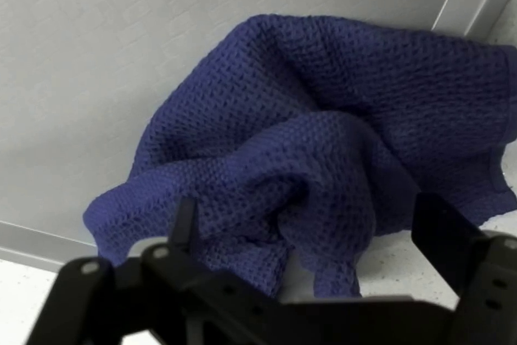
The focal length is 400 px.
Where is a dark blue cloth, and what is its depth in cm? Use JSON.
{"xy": [338, 114], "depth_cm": 18.9}
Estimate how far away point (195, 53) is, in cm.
21.8
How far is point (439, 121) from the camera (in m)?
0.20
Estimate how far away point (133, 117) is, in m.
0.24
